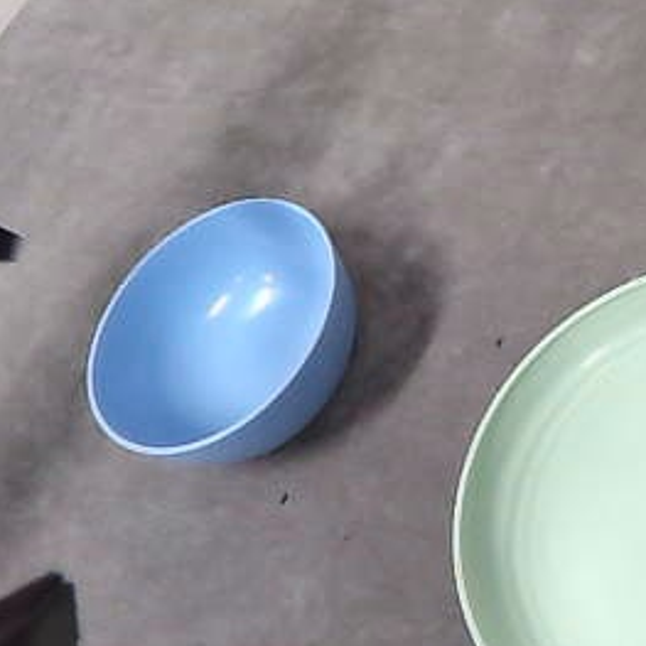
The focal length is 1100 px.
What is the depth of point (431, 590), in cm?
45.3
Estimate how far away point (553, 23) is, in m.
0.59
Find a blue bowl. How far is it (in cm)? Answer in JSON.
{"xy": [224, 337], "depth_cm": 56.3}
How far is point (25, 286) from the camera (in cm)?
68.7
